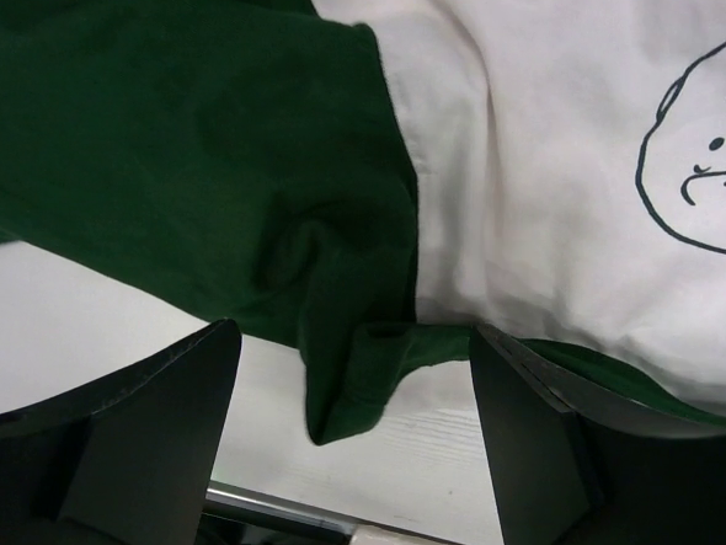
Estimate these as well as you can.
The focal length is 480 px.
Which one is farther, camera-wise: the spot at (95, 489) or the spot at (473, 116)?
the spot at (473, 116)
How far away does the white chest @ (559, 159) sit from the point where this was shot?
17.4 cm
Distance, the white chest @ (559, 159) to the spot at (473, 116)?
3.7 cm
